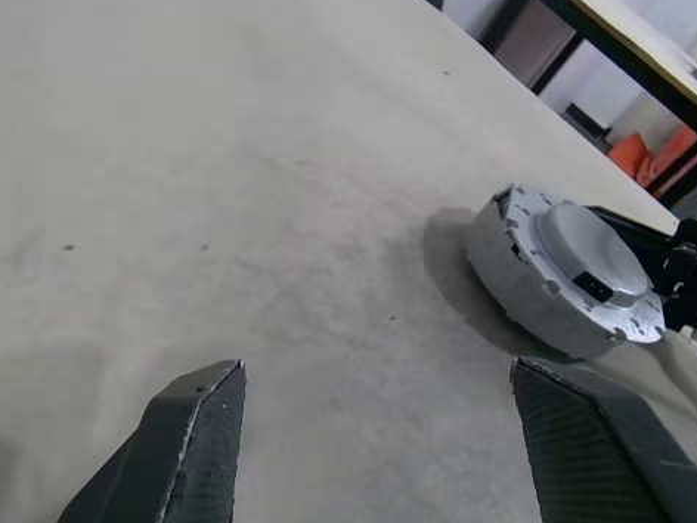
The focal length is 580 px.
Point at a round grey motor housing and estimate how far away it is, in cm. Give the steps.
Position in the image: (554, 265)
Edges: (490, 202), (628, 340)
Size in the image = √((628 − 490)² + (340 − 202)²) = 195 px
Physical size ≈ 8.2 cm
Distance = focal length × physical size ÷ size in the image = 580 × 8.2 ÷ 195 = 24.4 cm
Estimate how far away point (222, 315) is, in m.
0.173
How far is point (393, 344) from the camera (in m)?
0.204
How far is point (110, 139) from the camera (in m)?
0.199
